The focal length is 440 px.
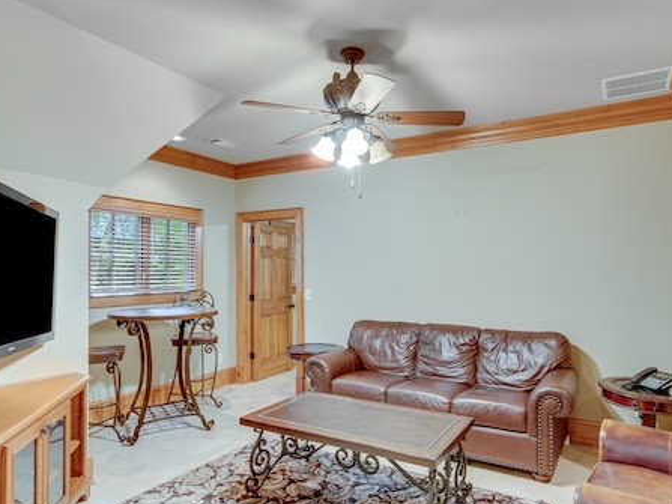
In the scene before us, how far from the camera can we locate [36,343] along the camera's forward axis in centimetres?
244

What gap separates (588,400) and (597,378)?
210 millimetres

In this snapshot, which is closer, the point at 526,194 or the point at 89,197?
the point at 89,197

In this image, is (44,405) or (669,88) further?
(669,88)

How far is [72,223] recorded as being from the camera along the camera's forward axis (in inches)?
113

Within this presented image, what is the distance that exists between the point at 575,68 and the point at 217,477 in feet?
11.7

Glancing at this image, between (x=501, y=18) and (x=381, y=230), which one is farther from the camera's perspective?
(x=381, y=230)

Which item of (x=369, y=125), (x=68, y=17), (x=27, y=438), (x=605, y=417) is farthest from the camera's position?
(x=605, y=417)

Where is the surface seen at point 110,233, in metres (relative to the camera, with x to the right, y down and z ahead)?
(-2.14, -0.17, 4.40)

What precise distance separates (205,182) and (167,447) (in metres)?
2.94

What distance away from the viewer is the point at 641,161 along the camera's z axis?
3.29m

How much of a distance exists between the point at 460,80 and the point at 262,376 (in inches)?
166

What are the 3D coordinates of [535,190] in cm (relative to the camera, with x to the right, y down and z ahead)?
(174, -53, 374)

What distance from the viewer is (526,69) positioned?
2.84 metres

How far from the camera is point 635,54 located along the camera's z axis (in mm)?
2598

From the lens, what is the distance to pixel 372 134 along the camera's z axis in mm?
2925

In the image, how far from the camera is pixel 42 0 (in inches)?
86.4

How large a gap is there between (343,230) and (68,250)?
8.75ft

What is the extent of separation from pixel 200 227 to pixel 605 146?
4.16 metres

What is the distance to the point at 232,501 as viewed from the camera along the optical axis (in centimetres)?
265

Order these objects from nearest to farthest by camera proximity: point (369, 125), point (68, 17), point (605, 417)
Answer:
point (68, 17)
point (369, 125)
point (605, 417)

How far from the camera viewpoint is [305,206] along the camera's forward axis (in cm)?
514

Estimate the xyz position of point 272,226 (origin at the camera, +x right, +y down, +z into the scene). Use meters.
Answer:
(-0.82, -0.33, 5.98)
